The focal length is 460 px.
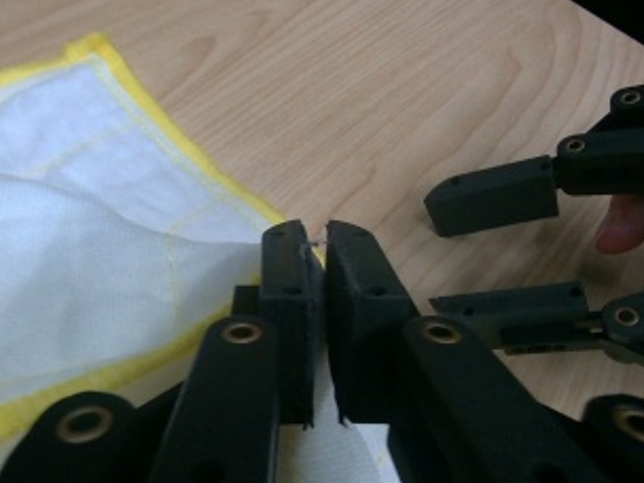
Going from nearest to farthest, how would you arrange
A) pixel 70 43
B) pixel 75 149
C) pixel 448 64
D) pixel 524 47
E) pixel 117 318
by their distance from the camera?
pixel 117 318
pixel 75 149
pixel 70 43
pixel 448 64
pixel 524 47

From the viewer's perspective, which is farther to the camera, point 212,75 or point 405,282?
point 212,75

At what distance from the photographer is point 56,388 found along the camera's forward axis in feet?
0.370

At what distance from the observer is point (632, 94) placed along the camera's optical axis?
0.519 ft

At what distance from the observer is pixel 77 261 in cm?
12.9

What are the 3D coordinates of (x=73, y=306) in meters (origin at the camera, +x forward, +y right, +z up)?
(0.125, -0.072, -0.019)

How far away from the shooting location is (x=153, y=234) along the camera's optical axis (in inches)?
5.60

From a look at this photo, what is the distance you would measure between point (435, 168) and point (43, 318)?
15.6cm

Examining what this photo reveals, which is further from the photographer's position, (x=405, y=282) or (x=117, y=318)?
(x=405, y=282)

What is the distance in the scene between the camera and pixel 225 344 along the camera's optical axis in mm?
67

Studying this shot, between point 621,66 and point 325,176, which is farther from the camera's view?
point 621,66

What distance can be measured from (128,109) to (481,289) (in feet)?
0.481

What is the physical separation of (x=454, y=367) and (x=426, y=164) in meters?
0.146

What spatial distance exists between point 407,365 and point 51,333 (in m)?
0.101

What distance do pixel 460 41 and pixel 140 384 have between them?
9.20 inches

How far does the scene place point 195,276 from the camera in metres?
0.139

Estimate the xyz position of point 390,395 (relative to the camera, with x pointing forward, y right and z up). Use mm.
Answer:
(77, 11, -25)

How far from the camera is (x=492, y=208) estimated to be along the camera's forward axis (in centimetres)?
16.6

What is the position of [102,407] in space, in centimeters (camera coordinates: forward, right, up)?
(5.7, -2.9, -2.2)

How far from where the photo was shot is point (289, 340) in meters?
0.077

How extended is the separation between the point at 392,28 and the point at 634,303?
17.9cm

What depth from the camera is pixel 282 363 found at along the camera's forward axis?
0.076 m

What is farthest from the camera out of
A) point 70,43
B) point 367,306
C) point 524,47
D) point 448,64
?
point 524,47
